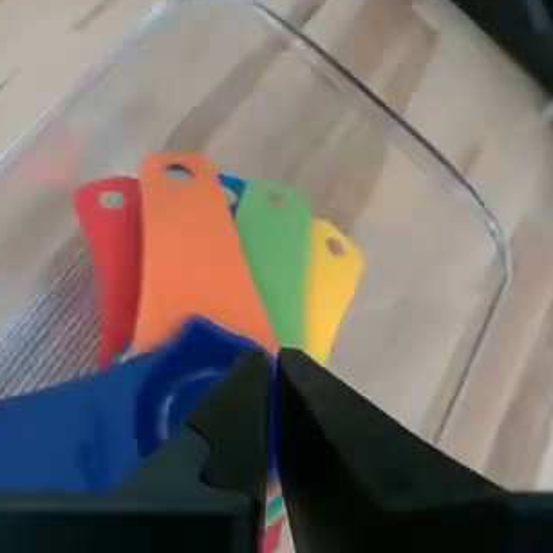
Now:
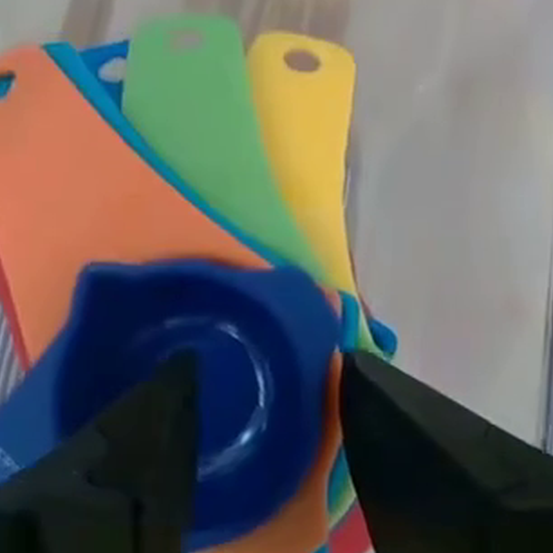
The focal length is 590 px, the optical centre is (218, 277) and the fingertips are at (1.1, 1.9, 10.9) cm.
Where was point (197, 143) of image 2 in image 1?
[269, 273]
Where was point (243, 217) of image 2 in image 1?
[283, 330]
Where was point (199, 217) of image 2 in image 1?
[262, 318]
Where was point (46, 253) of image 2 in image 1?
[173, 296]
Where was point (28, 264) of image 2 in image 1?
[160, 298]
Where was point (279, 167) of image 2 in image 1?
[305, 311]
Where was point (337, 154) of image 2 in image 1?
[336, 318]
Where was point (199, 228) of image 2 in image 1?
[261, 323]
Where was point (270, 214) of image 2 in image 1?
[296, 336]
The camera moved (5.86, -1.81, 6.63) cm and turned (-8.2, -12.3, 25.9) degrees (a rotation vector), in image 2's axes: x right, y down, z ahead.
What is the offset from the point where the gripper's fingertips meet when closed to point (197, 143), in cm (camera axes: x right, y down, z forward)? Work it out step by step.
Same point in image 1: (269, 273)
Lens distortion: small
With the camera's turn undone = (269, 273) rotated by (8.2, 12.3, -25.9) degrees = (372, 136)
Parallax in x = 372 - 197 = 175 px
Pixels from centre = 372 - 218 = 154 px
Depth = (focal length * move right - pixels from centre * move ahead) / parallax = (590 * 5.86 - 154 * 6.63) / 175 = (3457.4 - 1021.02) / 175 = 2436.38 / 175 = 13.9 cm
Right of the camera = (x - centre x) * depth / focal length = (197 - 218) * 13.9 / 590 = -0.5 cm
Down from the camera = (y - centre y) * depth / focal length = (143 - 277) * 13.9 / 590 = -3.2 cm
From the fingertips = (right, down, depth) - fingertips = (-0.5, -3.2, 13.9) - (1.1, 1.9, 10.9) = (-1.6, -5.1, 3.0) cm
Between the fingers? no
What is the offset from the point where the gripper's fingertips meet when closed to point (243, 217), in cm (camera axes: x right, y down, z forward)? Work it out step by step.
Same point in image 1: (283, 330)
Lens distortion: small
With the camera's turn undone = (283, 330) rotated by (8.2, 12.3, -25.9) degrees = (411, 184)
Parallax in x = 411 - 243 = 168 px
Pixels from centre = 411 - 218 = 193 px
Depth = (focal length * move right - pixels from centre * move ahead) / parallax = (590 * 5.86 - 193 * 6.63) / 168 = (3457.4 - 1279.59) / 168 = 2177.81 / 168 = 13.0 cm
Right of the camera = (x - centre x) * depth / focal length = (243 - 218) * 13.0 / 590 = 0.6 cm
Down from the camera = (y - centre y) * depth / focal length = (217 - 277) * 13.0 / 590 = -1.3 cm
From the fingertips = (right, down, depth) - fingertips = (0.6, -1.3, 13.0) - (1.1, 1.9, 10.9) = (-0.5, -3.2, 2.1) cm
Between the fingers? no
